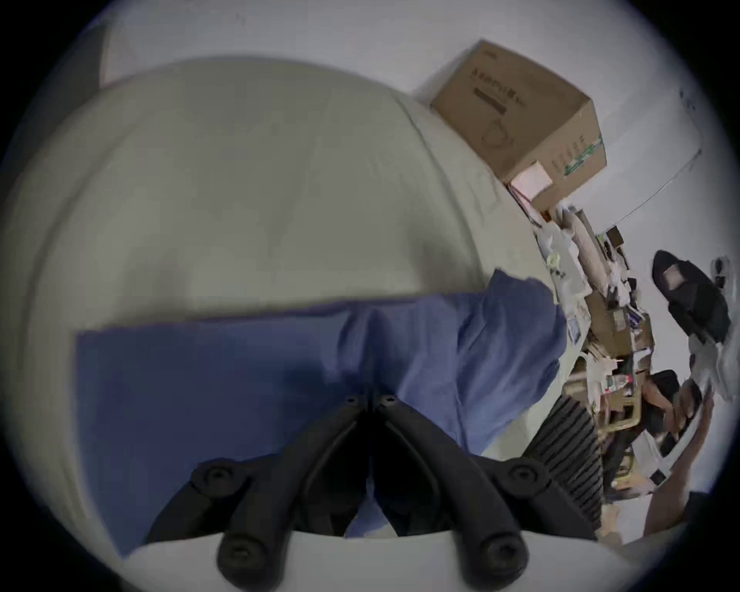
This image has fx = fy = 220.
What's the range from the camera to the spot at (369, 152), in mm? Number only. 251
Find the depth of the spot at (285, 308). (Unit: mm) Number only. 126
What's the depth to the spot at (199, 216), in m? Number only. 0.120
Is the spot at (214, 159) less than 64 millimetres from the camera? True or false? False
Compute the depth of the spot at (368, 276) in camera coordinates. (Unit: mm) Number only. 164
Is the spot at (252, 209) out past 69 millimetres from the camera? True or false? True
